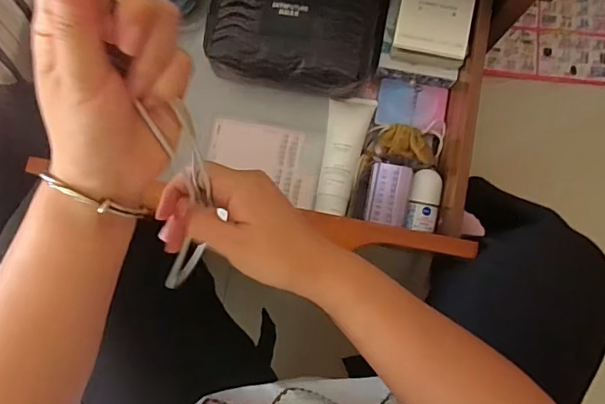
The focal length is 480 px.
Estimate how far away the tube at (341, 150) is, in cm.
58.9
